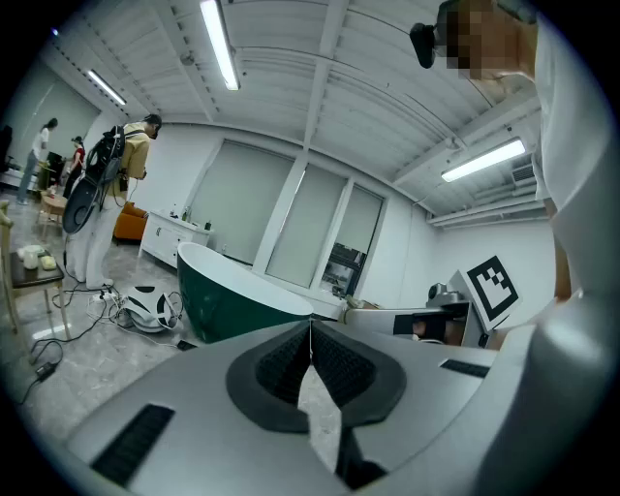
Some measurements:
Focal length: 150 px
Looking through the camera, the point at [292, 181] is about 2.40 meters away.
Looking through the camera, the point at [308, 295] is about 2.38 meters away.
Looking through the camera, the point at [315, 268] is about 2.48 meters away.
